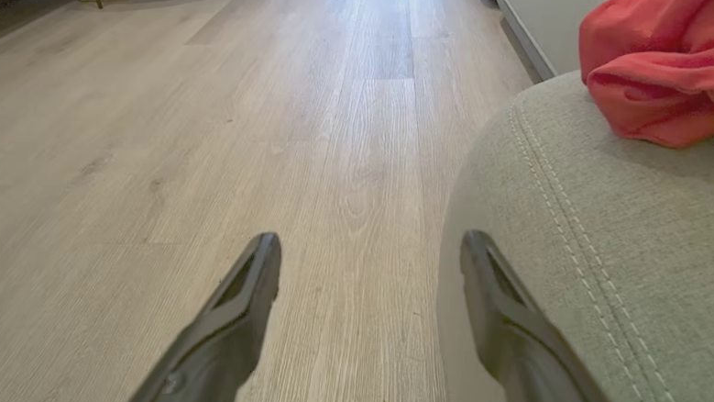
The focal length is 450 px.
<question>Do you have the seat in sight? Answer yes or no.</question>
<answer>yes</answer>
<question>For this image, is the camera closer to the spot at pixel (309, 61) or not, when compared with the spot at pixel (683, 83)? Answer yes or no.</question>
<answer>no</answer>
